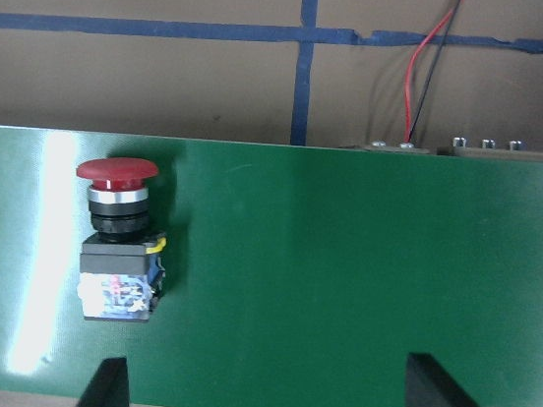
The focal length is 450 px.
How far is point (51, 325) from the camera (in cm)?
25.7
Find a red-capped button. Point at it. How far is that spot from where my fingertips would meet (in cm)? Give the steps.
Where the fingertips would meet: at (264, 369), depth ≈ 16.0 cm
Red-capped button: at (115, 174), depth ≈ 21.9 cm
Ahead = object depth - fingertip depth = 21.9 - 16.0 = 5.9 cm
Right of the fingertips ≈ -6.8 cm
Down from the fingertips ≈ -7.2 cm
Distance = √(ahead² + right² + down²) = √(5.9² + (-6.8)² + (-7.2)²) = 11.5 cm
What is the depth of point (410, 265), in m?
0.24
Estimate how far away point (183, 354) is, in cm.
25.3
